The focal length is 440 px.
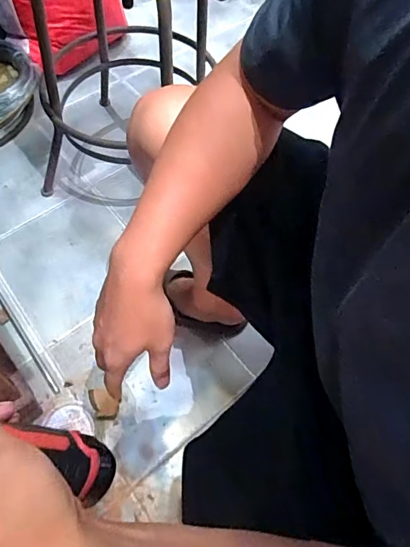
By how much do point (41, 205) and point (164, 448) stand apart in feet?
2.046

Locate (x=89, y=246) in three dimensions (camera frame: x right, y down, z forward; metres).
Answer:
(-0.284, -0.075, 1.022)

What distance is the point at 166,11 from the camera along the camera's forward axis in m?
0.646

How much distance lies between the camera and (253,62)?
0.375 metres

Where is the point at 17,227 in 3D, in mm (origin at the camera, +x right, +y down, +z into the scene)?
(-461, -121, 1010)

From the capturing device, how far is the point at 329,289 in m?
0.377

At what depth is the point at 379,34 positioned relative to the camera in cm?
24.9

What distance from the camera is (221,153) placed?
1.387ft

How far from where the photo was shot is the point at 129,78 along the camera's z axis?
128.2 cm

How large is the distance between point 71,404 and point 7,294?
27.7 centimetres

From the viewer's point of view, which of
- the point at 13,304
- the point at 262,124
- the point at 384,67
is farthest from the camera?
the point at 13,304

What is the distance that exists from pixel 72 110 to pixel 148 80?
27.8cm

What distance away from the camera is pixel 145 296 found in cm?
42.5

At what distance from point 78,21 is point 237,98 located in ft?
3.427

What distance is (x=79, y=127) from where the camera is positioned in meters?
1.169

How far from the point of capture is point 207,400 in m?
0.892

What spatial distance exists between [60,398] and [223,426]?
42.5 cm

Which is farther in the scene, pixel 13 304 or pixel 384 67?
pixel 13 304

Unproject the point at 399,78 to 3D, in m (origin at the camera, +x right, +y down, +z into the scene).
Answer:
(0.105, -0.110, 0.241)

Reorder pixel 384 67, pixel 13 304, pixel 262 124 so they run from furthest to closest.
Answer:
pixel 13 304, pixel 262 124, pixel 384 67

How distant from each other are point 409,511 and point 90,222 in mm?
906

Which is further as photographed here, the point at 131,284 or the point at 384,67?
the point at 131,284
